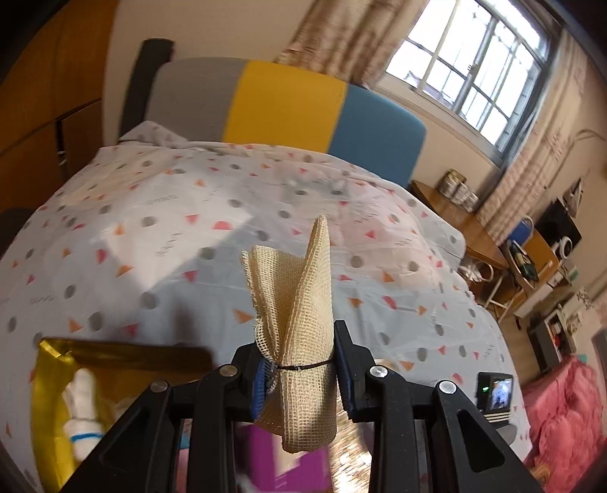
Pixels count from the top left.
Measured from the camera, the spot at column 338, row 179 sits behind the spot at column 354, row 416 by 24.5 inches.
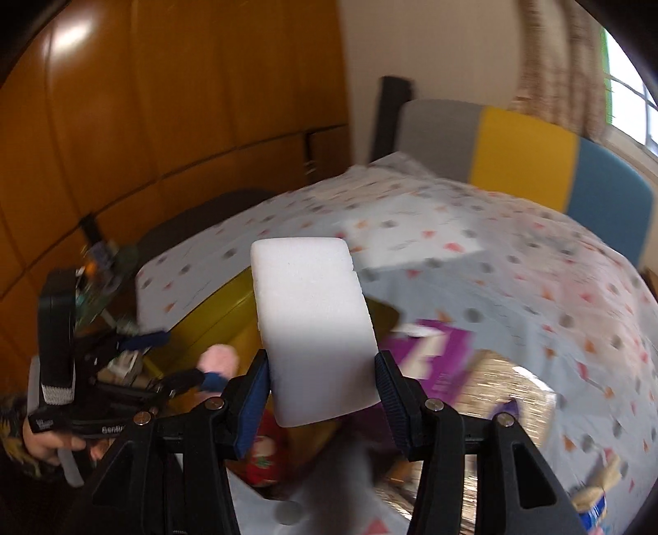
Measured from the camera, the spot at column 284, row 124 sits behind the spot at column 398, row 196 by 18.4 inches.
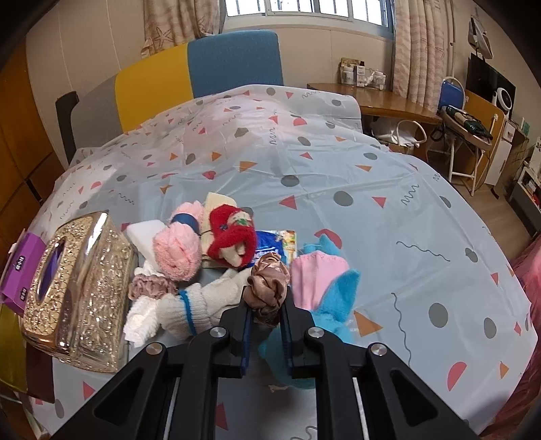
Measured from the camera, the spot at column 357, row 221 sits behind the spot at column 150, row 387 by 8.8 inches.
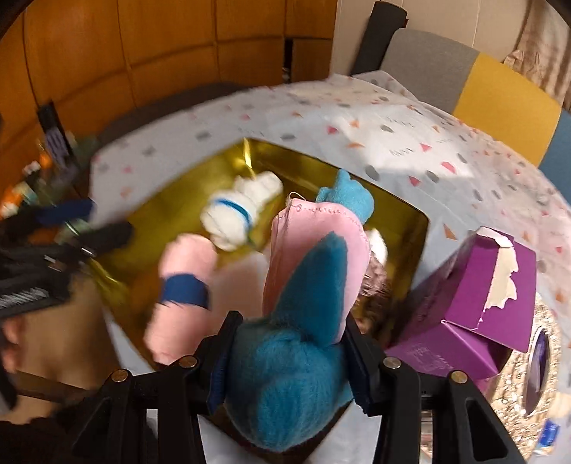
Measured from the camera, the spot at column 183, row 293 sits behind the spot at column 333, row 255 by 4.1 inches.
